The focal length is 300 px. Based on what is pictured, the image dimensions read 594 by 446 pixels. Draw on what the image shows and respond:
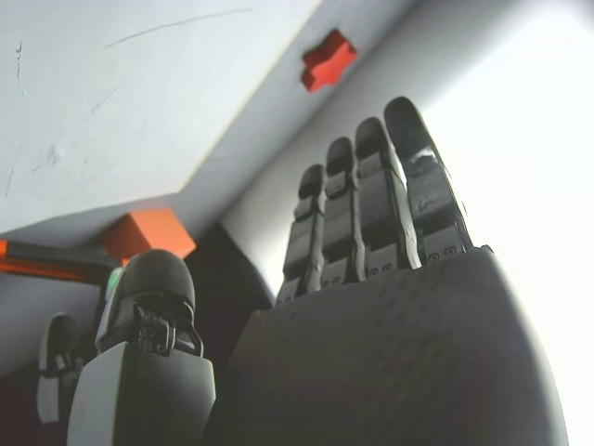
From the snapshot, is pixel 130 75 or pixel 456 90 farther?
pixel 456 90

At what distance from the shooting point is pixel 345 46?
26.4 cm

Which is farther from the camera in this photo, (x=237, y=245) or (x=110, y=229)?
(x=237, y=245)

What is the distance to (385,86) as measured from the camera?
0.36 m

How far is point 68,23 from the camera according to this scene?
4.61 inches

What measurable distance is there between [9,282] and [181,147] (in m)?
0.19

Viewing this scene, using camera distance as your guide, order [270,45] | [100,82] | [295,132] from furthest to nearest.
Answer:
[295,132]
[270,45]
[100,82]

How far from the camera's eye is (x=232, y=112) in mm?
259

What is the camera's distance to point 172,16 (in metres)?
0.14

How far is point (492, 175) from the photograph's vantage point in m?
0.35

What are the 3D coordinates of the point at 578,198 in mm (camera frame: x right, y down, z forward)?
(292, -36, 327)

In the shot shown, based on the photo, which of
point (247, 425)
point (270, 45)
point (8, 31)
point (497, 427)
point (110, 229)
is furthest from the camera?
point (110, 229)

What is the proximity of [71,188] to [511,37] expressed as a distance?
0.42m

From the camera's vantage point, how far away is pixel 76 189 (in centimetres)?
20.8

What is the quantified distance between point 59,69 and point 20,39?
0.02 m

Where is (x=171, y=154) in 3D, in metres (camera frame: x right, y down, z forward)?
(-0.119, -0.064, 0.250)

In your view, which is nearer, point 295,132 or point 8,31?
point 8,31

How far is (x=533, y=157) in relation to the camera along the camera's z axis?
331mm

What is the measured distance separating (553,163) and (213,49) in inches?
14.03

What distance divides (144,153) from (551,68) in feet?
1.29

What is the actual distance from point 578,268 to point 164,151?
0.45 meters

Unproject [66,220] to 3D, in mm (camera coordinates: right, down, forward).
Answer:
(-192, -8, 230)

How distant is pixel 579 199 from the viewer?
327 millimetres
